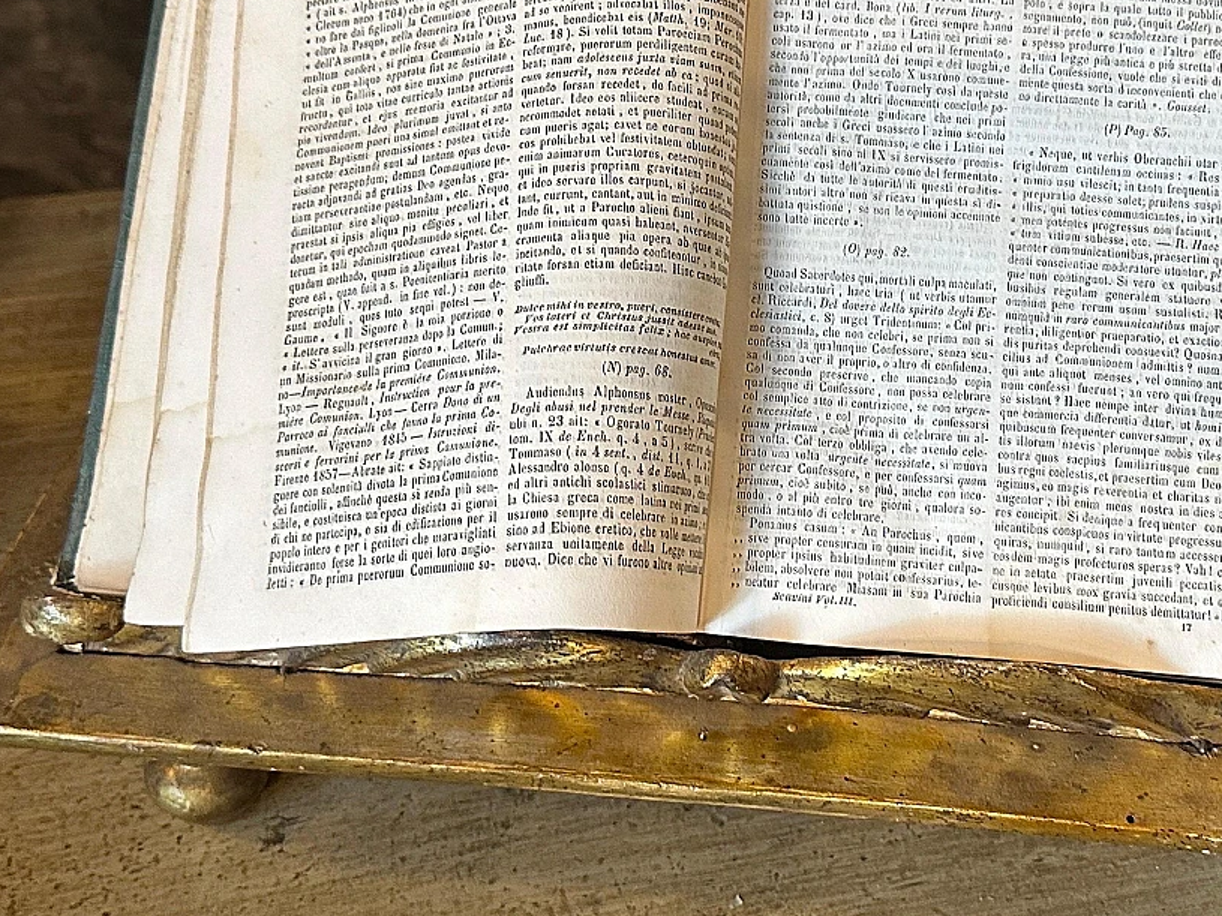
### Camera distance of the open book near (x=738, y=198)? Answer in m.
0.578

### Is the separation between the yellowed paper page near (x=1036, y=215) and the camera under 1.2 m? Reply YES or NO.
YES

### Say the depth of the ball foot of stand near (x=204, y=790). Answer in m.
0.639

